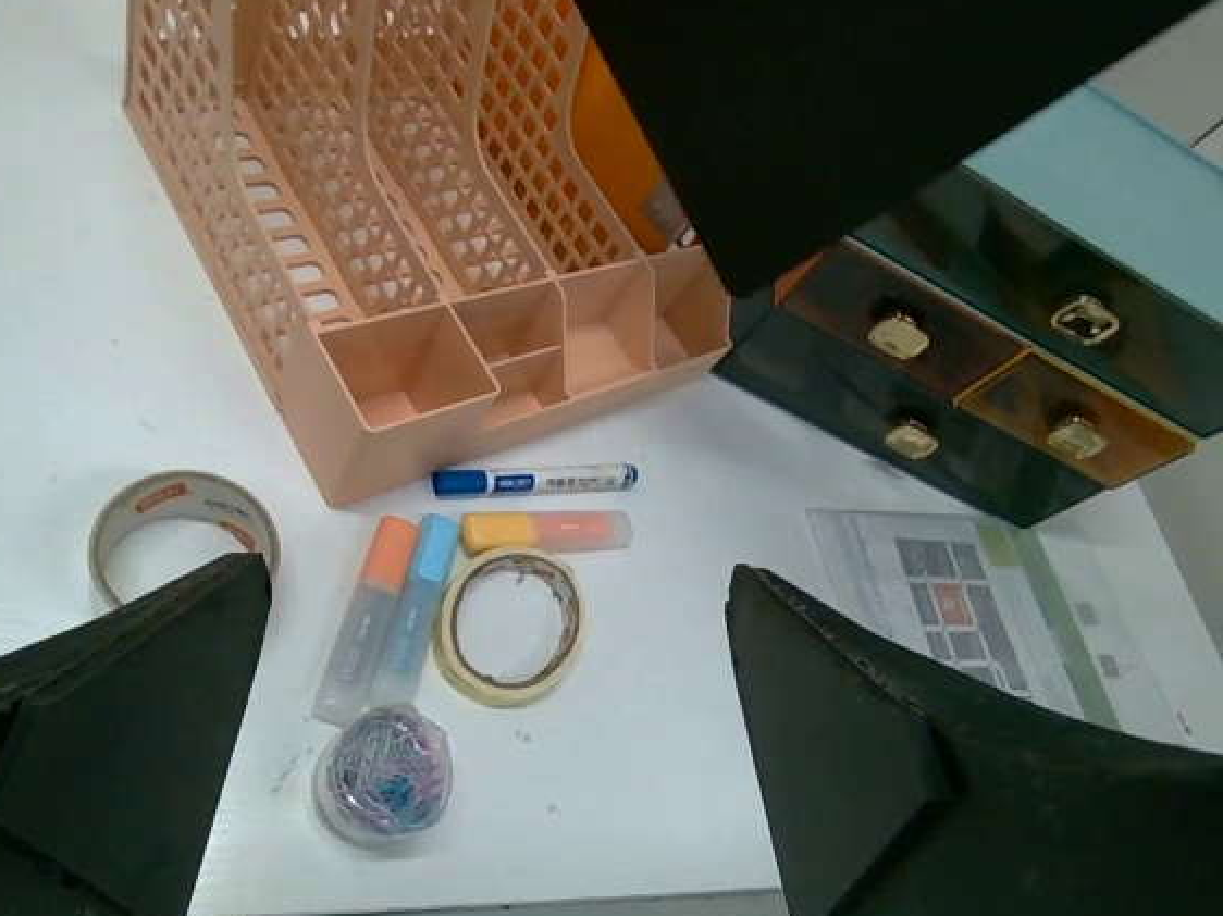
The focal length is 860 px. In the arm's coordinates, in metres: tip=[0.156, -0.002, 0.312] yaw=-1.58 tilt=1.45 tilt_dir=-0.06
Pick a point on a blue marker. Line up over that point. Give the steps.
Blue marker: at (593, 477)
Where the gripper would land: (239, 841)
Error right in the image ≈ 0.181 m
Error up in the image ≈ 0.236 m
Image right, in the arm's axes = (cos(yaw), sin(yaw)) = (cos(-1.58), sin(-1.58)) = (-0.009, -1.000)
Image up, in the arm's axes = (-sin(yaw), cos(yaw)) = (1.000, -0.009)
Move = error right × image right + error up × image up = 0.181 × (-0.009, -1.000) + 0.236 × (1.000, -0.009) = (0.234, -0.183) m
New position = tip + move = (0.156, -0.002) + (0.234, -0.183) = (0.390, -0.185) m
Distance to move = √(0.234² + (-0.183)²) = 0.297 m
Lined up before moving (within 0.02 m)? 0.297 ≥ 0.02, so no
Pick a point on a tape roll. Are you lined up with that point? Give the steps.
Tape roll: at (479, 686)
Where the gripper would land: (239, 841)
Error right in the image ≈ 0.108 m
Error up in the image ≈ 0.084 m
Image right, in the arm's axes = (cos(yaw), sin(yaw)) = (cos(-1.58), sin(-1.58)) = (-0.009, -1.000)
Image up, in the arm's axes = (-sin(yaw), cos(yaw)) = (1.000, -0.009)
Move = error right × image right + error up × image up = 0.108 × (-0.009, -1.000) + 0.084 × (1.000, -0.009) = (0.083, -0.109) m
New position = tip + move = (0.156, -0.002) + (0.083, -0.109) = (0.239, -0.111) m
Distance to move = √(0.083² + (-0.109)²) = 0.137 m
Lined up (within 0.02 m)? 0.137 ≥ 0.02, so no
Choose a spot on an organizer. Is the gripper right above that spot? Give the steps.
Organizer: at (442, 299)
Where the gripper would land: (239, 841)
Error right in the image ≈ 0.047 m
Error up in the image ≈ 0.274 m
Image right, in the arm's axes = (cos(yaw), sin(yaw)) = (cos(-1.58), sin(-1.58)) = (-0.009, -1.000)
Image up, in the arm's axes = (-sin(yaw), cos(yaw)) = (1.000, -0.009)
Move = error right × image right + error up × image up = 0.047 × (-0.009, -1.000) + 0.274 × (1.000, -0.009) = (0.274, -0.049) m
New position = tip + move = (0.156, -0.002) + (0.274, -0.049) = (0.430, -0.051) m
Distance to move = √(0.274² + (-0.049)²) = 0.278 m
Lined up (within 0.02 m)? 0.278 ≥ 0.02, so no
